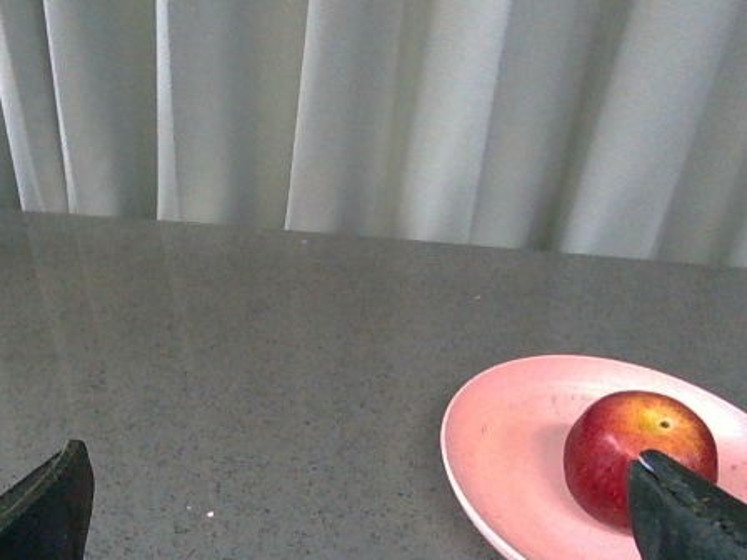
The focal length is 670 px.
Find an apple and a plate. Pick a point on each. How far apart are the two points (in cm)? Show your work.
Apple: at (627, 442), depth ≈ 36.5 cm
Plate: at (511, 454), depth ≈ 44.5 cm
Gap in the image plane ≈ 4.4 cm
Depth gap = 44.5 - 36.5 = 8.0 cm
Straight-line distance = √(gap in the image plane² + depth gap²) = √(4.4² + 8.0²) = 9.1 cm
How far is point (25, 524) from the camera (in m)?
0.08
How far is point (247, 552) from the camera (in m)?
0.38
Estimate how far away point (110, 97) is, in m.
0.71
